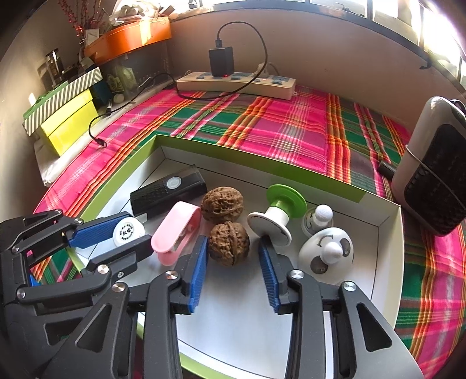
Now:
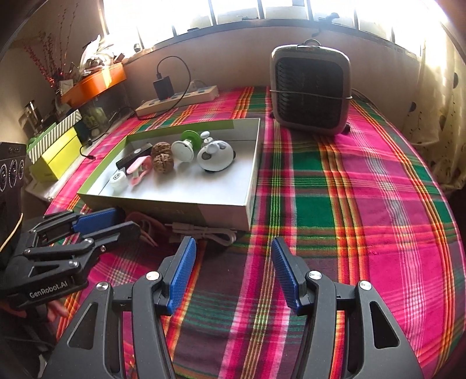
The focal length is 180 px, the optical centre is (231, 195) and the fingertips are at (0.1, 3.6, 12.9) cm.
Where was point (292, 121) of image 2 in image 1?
[413, 205]
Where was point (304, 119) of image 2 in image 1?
[426, 211]
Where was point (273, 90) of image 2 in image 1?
[418, 159]
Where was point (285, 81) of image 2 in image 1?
[438, 159]
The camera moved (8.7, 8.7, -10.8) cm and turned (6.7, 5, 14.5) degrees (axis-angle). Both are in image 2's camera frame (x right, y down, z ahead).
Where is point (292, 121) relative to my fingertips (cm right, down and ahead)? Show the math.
Match in image 1: (413, 205)
Lens distortion: too large to triangulate
Estimated depth ≈ 23.4 cm
Right of the camera ≈ 8.8 cm
Down from the camera ≈ -10.7 cm
From the fingertips = (right, down, depth) − fingertips = (8.8, -10.7, 23.4) − (0.1, 3.6, 12.9) = (8.7, -14.3, 10.5) cm
Between the fingers? no
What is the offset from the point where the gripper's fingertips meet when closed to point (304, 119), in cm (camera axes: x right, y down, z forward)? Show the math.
Match in image 1: (426, 211)
Lens distortion: too large to triangulate
Estimated depth ≈ 22.1 cm
Right of the camera ≈ 10.2 cm
Down from the camera ≈ -10.6 cm
From the fingertips = (right, down, depth) − fingertips = (10.2, -10.6, 22.1) − (0.1, 3.6, 12.9) = (10.1, -14.2, 9.2) cm
Between the fingers? no
